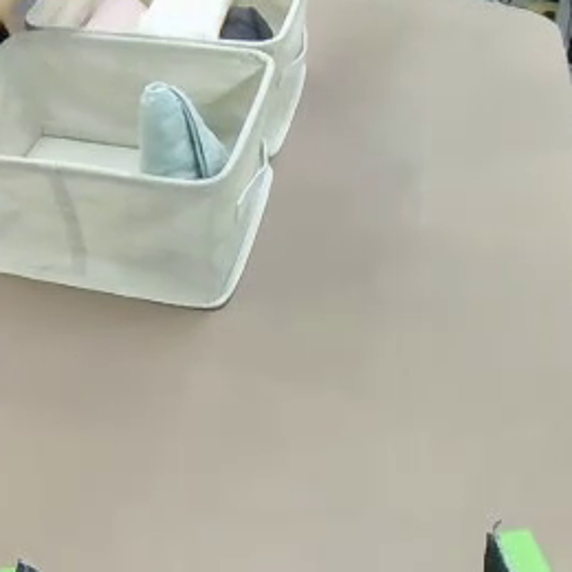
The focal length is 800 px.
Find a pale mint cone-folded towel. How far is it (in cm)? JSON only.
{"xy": [179, 133], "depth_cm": 59.8}
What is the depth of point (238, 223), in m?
0.69
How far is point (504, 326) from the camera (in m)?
0.68
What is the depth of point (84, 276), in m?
0.72
